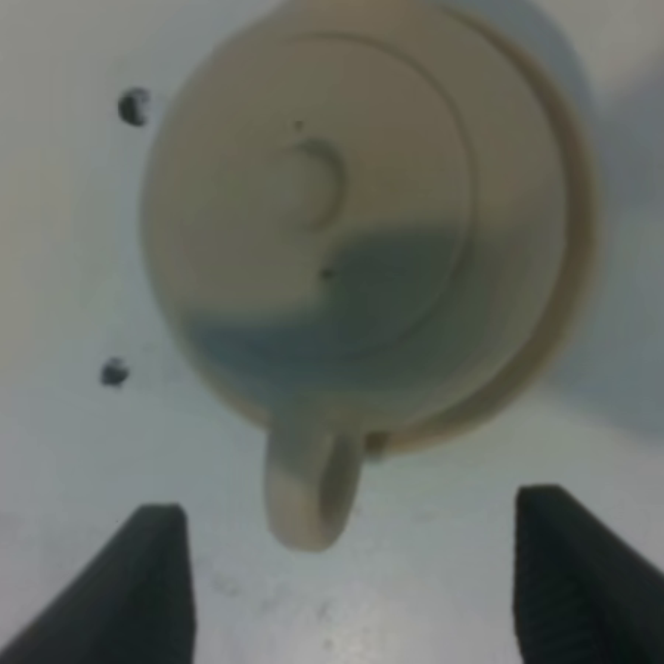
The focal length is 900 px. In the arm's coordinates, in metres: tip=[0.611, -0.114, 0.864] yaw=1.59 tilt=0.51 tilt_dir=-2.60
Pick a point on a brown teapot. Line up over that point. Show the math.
Brown teapot: at (337, 207)
Spot straight below the gripper: (420, 451)
Error right in the picture ~ -0.007 m
Error up in the picture ~ 0.049 m
Picture right, in the arm's axes = (cos(yaw), sin(yaw)) = (cos(1.59), sin(1.59)) = (-0.019, 1.000)
Picture up, in the arm's axes = (-sin(yaw), cos(yaw)) = (-1.000, -0.019)
Move = error right * picture right + error up * picture up = -0.007 * (-0.019, 1.000) + 0.049 * (-1.000, -0.019) = (-0.049, -0.008) m
Target = tip + move = (0.611, -0.114) + (-0.049, -0.008) = (0.562, -0.122) m
Distance to move = sqrt((-0.049)**2 + (-0.008)**2) = 0.050 m
Already lined up (within 0.02 m)? 0.050 >= 0.02, so no
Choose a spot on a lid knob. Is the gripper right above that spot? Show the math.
Lid knob: at (310, 183)
Spot straight below the gripper: (420, 451)
Error right in the picture ~ -0.011 m
Error up in the picture ~ 0.054 m
Picture right, in the arm's axes = (cos(yaw), sin(yaw)) = (cos(1.59), sin(1.59)) = (-0.019, 1.000)
Picture up, in the arm's axes = (-sin(yaw), cos(yaw)) = (-1.000, -0.019)
Move = error right * picture right + error up * picture up = -0.011 * (-0.019, 1.000) + 0.054 * (-1.000, -0.019) = (-0.054, -0.012) m
Target = tip + move = (0.611, -0.114) + (-0.054, -0.012) = (0.557, -0.126) m
Distance to move = sqrt((-0.054)**2 + (-0.012)**2) = 0.055 m
Lined up (within 0.02 m)? 0.055 >= 0.02, so no
